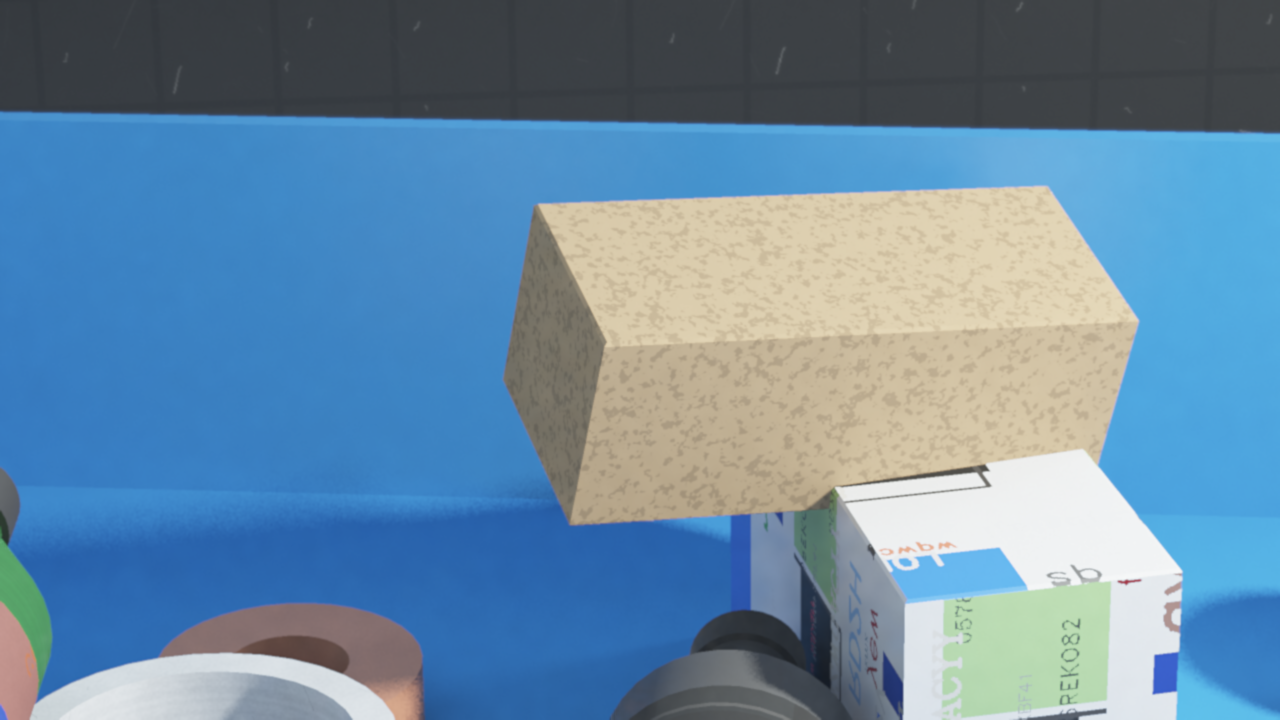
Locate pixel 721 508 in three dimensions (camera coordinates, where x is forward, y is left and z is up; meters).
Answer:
(0.969, -0.020, -0.036)

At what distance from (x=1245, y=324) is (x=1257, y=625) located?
9.3 centimetres

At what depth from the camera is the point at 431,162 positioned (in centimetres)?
114.6

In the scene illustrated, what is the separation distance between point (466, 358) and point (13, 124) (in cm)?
14.8

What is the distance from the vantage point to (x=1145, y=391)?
1154 millimetres

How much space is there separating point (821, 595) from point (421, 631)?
6.03 inches

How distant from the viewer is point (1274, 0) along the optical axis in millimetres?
1562

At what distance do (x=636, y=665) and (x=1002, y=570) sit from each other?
7.06 inches

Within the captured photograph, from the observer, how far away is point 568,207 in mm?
972

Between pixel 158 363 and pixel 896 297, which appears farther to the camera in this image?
pixel 158 363

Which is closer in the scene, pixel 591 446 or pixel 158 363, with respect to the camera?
pixel 591 446

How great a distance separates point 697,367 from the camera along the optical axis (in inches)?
37.01

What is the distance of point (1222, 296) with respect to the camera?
114.1cm

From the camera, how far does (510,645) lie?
43.22 inches

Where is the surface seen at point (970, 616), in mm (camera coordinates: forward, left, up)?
(924, -77, -60)

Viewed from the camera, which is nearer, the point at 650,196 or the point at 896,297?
the point at 896,297

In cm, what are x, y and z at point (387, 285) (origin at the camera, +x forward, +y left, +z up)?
(116.2, 7.4, 2.2)

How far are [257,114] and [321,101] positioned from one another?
26 millimetres

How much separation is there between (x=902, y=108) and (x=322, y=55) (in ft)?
0.752

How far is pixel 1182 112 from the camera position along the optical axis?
1.578m

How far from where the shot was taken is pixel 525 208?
1.149 meters
